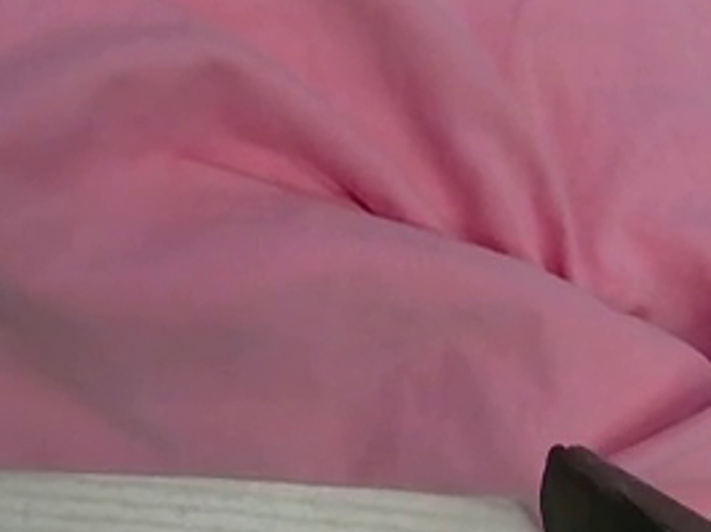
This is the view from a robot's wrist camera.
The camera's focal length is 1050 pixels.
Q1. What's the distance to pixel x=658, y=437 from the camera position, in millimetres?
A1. Maybe 278 millimetres.

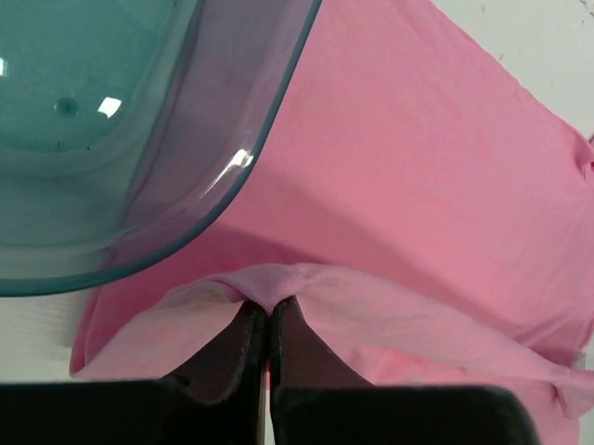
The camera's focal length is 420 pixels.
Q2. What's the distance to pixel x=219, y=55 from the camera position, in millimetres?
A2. Maybe 224 millimetres.

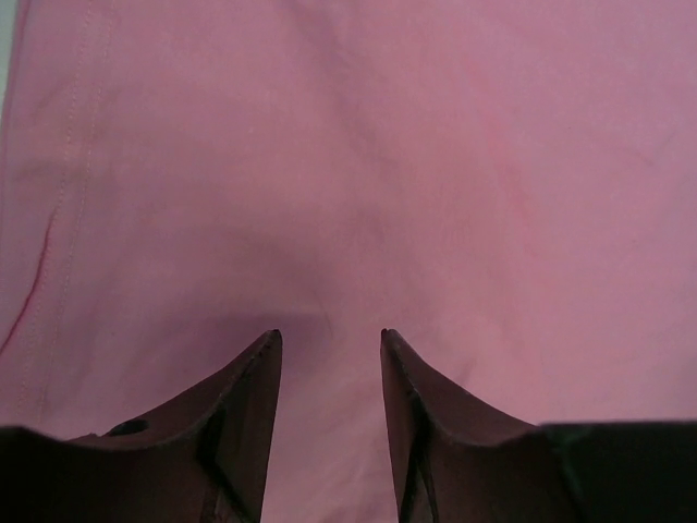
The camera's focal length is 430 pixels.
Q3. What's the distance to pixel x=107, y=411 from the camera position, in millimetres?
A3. Maybe 158 millimetres.

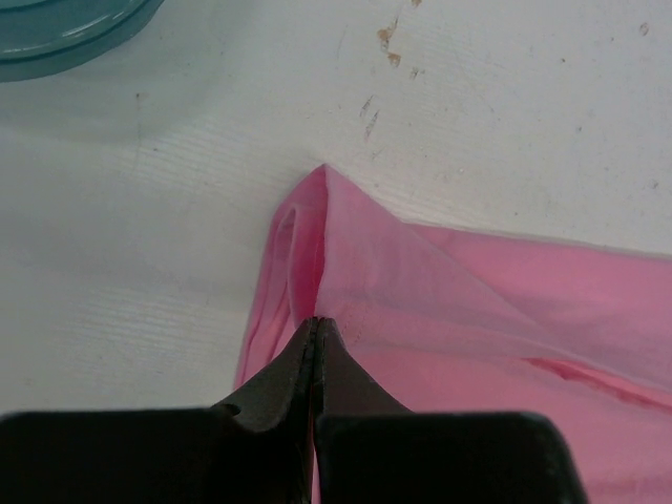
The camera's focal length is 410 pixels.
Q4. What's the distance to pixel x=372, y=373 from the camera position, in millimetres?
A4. Maybe 253 millimetres.

